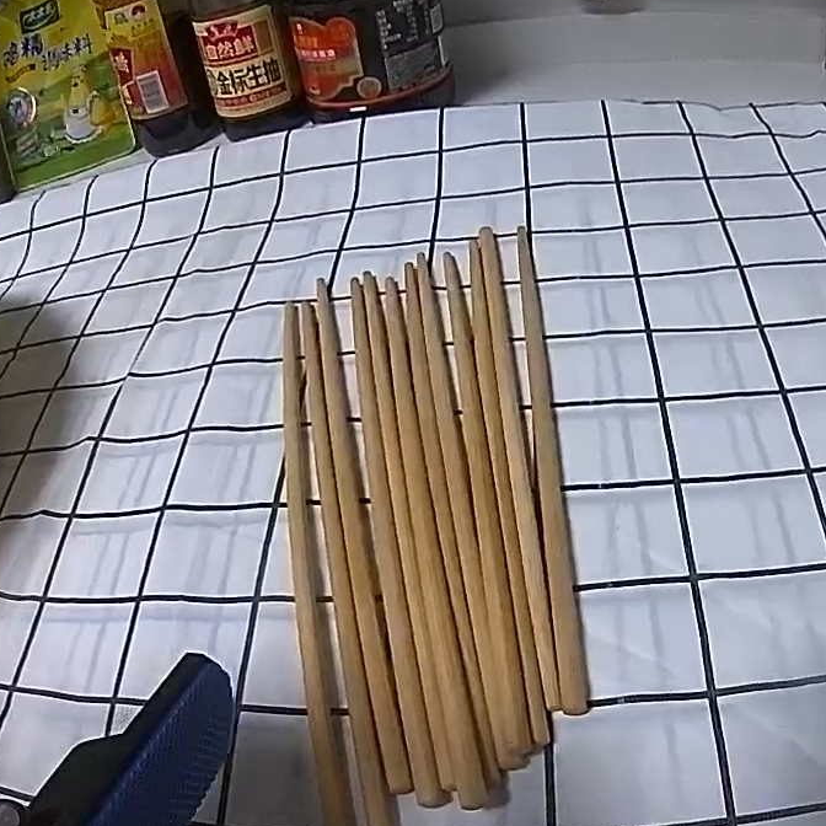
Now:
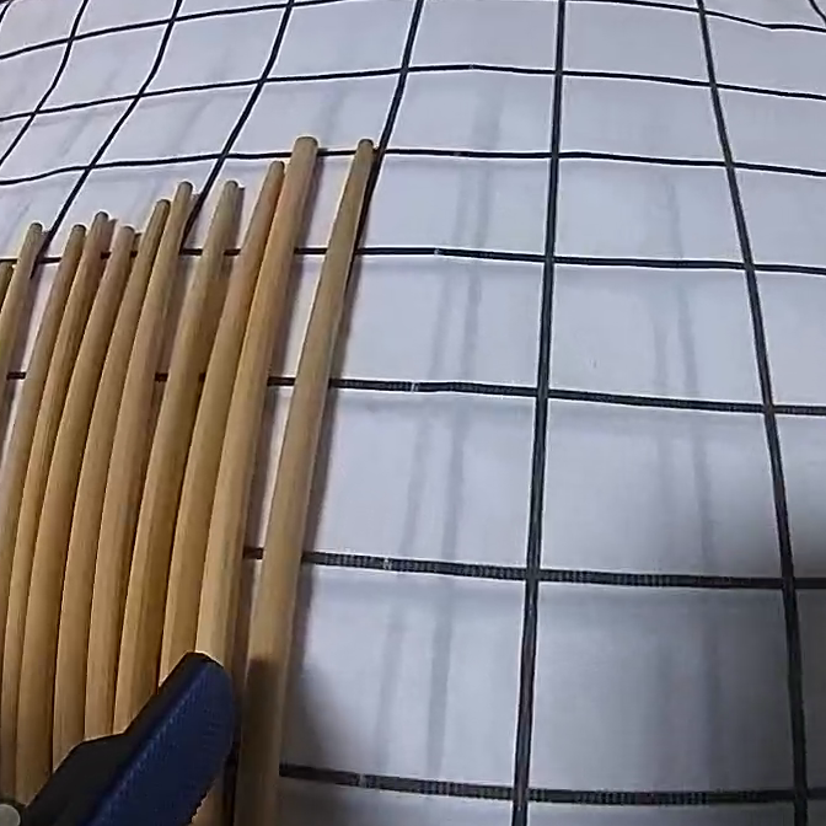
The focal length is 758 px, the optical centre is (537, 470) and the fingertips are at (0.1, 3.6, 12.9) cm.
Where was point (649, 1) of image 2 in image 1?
[661, 132]
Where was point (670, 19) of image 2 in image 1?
[675, 141]
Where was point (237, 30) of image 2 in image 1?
[409, 167]
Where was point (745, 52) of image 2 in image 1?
[722, 156]
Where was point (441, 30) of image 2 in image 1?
[542, 162]
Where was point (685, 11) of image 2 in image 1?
[683, 135]
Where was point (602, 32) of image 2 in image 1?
[637, 154]
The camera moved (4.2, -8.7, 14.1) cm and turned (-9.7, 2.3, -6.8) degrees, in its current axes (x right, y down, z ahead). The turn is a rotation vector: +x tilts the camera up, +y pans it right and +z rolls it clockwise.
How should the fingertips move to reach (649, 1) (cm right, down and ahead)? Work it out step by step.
In image 1: (661, 132)
Lens distortion: too large to triangulate
Estimated depth ≈ 22.0 cm
Right of the camera ≈ 3.8 cm
Down from the camera ≈ -16.0 cm
Offset = (right, down, depth) - fingertips = (3.8, -16.0, 22.0) - (0.1, 3.6, 12.9) = (3.7, -19.6, 9.1) cm
Would closing now pinch that exact spot? no
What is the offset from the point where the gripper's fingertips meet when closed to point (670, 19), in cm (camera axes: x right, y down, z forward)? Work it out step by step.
In image 1: (675, 141)
Lens distortion: too large to triangulate
Estimated depth ≈ 21.7 cm
Right of the camera ≈ 4.4 cm
Down from the camera ≈ -15.0 cm
Offset = (right, down, depth) - fingertips = (4.4, -15.0, 21.7) - (0.1, 3.6, 12.9) = (4.3, -18.6, 8.8) cm
Would closing now pinch that exact spot? no
